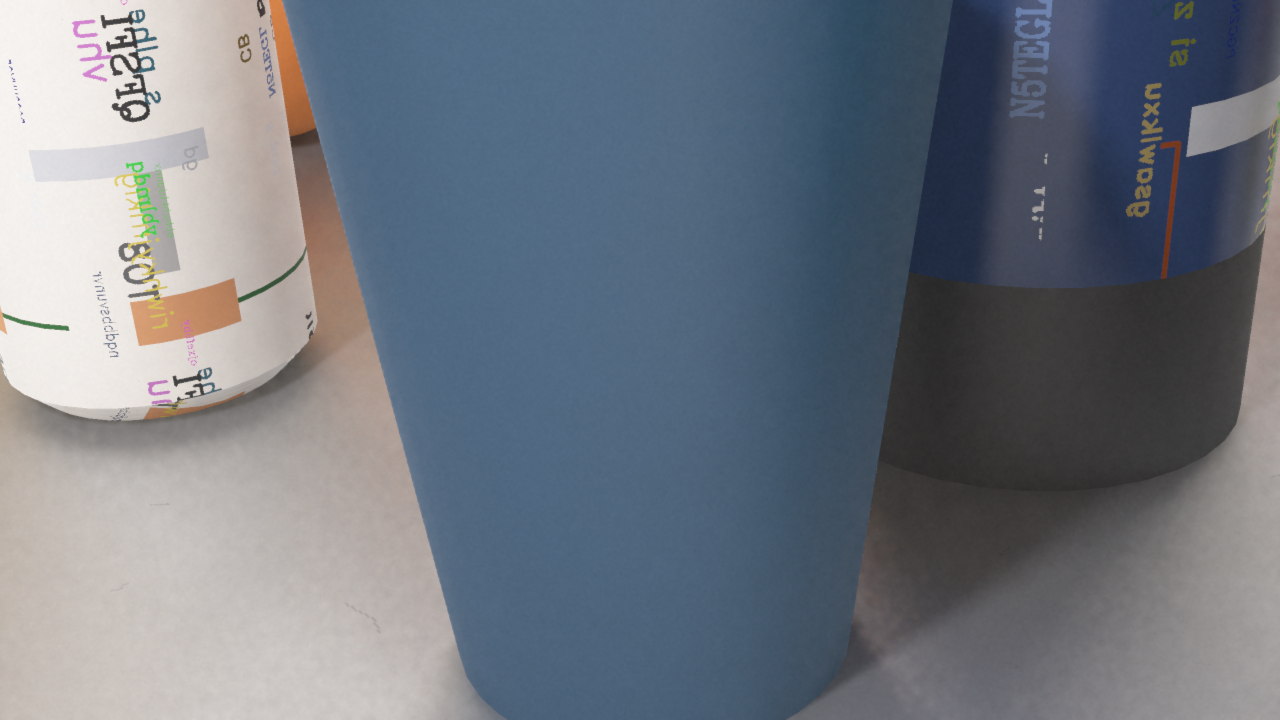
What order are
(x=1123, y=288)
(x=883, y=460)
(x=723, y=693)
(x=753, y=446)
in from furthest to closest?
(x=883, y=460) → (x=1123, y=288) → (x=723, y=693) → (x=753, y=446)

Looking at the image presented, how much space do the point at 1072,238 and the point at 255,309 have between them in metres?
0.163

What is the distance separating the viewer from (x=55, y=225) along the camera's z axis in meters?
0.296

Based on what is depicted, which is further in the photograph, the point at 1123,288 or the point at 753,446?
the point at 1123,288

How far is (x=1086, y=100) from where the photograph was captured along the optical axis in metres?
0.248

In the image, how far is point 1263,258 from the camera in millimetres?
370

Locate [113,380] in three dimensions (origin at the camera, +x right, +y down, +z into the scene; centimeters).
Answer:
(-10.6, 0.4, 31.1)

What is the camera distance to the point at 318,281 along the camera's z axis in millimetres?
384

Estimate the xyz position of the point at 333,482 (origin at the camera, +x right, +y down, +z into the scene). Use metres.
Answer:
(-0.058, 0.023, 0.294)

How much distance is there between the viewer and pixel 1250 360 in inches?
12.69

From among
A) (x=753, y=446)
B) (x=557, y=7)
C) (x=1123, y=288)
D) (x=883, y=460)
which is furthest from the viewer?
(x=883, y=460)

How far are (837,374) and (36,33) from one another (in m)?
0.169

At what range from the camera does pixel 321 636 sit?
0.250m

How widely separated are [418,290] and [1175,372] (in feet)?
0.486

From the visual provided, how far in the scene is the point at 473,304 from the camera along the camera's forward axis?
0.185 metres

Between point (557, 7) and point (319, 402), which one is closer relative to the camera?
point (557, 7)

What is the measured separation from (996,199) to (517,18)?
120 mm

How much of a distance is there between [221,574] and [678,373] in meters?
0.118

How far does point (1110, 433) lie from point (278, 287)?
16.9cm

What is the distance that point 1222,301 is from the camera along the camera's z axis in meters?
0.274

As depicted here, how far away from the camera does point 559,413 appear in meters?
0.190

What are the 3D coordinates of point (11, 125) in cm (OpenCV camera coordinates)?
(-11.7, -4.4, 28.9)

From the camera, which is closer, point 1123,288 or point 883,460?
point 1123,288
